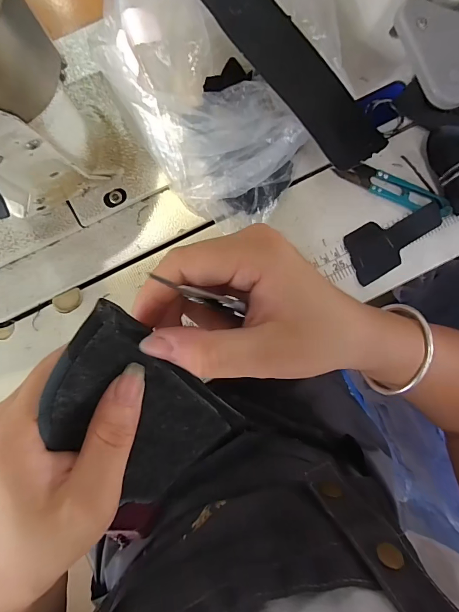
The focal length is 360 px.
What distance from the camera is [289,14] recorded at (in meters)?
0.26

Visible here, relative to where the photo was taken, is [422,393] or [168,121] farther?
[422,393]

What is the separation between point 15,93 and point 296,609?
0.30 meters

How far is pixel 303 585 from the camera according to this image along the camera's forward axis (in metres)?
0.20

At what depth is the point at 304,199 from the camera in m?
0.31

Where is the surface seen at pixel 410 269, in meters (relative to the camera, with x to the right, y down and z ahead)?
(0.153, -0.031, 0.306)

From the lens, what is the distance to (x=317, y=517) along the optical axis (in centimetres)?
25.4

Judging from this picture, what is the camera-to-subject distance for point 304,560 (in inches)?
8.75

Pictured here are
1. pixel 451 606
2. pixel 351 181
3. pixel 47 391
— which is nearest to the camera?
pixel 47 391

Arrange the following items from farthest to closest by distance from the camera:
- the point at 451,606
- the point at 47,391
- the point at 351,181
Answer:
the point at 351,181 > the point at 451,606 > the point at 47,391

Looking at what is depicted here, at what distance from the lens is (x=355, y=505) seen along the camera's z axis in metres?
0.26

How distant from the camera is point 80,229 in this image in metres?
0.29

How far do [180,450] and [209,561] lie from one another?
117 mm

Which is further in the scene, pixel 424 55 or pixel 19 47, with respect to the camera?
pixel 424 55

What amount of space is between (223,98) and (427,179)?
18.6 centimetres

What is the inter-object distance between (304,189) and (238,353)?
209 mm

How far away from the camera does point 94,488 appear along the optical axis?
0.15 m

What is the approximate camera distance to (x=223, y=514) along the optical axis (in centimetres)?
29.6

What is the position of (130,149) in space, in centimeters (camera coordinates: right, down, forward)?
(-7.9, -12.5, 28.8)

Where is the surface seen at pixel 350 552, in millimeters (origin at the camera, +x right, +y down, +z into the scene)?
(74, 152, 220)

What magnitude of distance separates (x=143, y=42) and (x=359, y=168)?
190 millimetres

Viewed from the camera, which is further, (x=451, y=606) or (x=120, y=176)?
(x=120, y=176)

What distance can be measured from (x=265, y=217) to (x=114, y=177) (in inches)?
4.94
